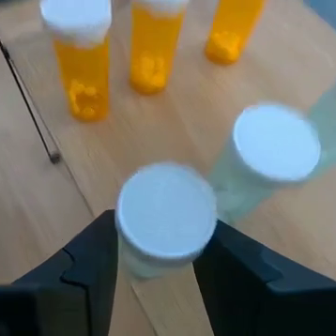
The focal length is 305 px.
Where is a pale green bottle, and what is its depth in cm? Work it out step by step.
Location: (165, 220)
Opposite edges: (116, 225), (216, 212)
Span in pixels = sqrt((216 - 116)^2 + (225 - 212)^2) = 101 px
Actual span ≈ 2.6 cm
Distance = focal length * actual span / span in pixels = 305 * 2.6 / 101 = 7.9 cm
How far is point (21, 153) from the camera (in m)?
0.317
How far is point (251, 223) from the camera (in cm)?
14.2
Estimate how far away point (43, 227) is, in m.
0.285
